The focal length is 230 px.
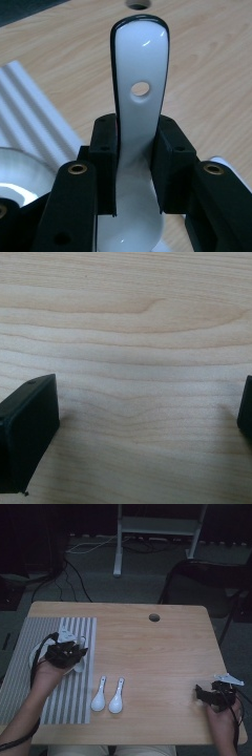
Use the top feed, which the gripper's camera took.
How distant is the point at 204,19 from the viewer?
41.6 cm

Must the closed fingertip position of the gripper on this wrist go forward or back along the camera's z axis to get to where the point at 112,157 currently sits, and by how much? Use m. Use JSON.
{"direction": "back", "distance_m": 0.036}

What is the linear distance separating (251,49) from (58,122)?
323 millimetres

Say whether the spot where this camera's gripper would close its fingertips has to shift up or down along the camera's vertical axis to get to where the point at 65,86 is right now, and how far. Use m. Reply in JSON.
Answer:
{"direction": "up", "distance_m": 0.063}

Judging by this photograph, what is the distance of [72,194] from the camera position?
2.40 inches

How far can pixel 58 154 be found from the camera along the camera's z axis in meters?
0.260

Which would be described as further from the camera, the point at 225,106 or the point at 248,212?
the point at 225,106

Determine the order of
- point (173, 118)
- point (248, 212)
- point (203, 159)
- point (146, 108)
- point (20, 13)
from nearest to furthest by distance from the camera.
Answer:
point (248, 212)
point (146, 108)
point (203, 159)
point (173, 118)
point (20, 13)

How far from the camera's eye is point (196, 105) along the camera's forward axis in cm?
31.0

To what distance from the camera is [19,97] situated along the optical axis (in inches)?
11.88

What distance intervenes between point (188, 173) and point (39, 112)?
0.251 metres

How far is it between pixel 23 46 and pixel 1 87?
9.1 cm

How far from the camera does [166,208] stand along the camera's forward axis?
84mm

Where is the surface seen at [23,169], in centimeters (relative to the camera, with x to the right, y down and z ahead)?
(-10.3, 4.4, 22.3)

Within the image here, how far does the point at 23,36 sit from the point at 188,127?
30.6 cm

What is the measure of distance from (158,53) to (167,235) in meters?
0.196

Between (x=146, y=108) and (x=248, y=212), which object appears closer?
(x=248, y=212)

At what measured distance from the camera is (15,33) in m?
0.377

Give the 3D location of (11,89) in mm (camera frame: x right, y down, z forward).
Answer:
(-159, -51, 308)

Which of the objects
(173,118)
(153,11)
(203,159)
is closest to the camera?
(203,159)

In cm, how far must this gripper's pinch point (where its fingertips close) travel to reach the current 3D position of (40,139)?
18.8

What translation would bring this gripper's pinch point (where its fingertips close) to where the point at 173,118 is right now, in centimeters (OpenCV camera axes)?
(5.8, -1.8, 18.3)

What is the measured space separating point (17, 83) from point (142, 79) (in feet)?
0.936

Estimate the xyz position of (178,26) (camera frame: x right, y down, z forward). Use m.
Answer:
(0.092, -0.173, 0.402)

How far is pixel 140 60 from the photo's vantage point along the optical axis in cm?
8.0

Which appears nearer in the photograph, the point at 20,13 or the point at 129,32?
the point at 129,32

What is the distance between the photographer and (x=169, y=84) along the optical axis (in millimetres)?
328
